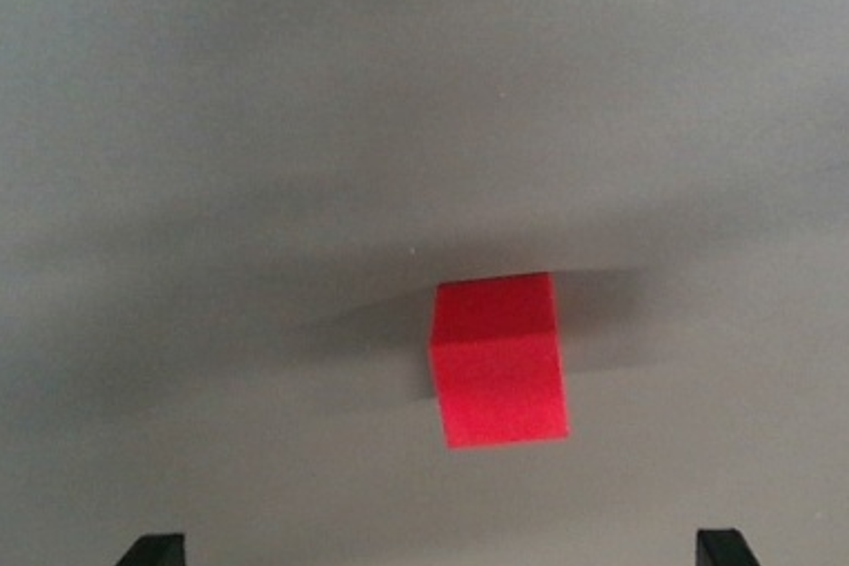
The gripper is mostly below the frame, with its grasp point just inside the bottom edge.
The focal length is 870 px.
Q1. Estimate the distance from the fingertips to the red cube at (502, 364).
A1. It's 3.0 in.

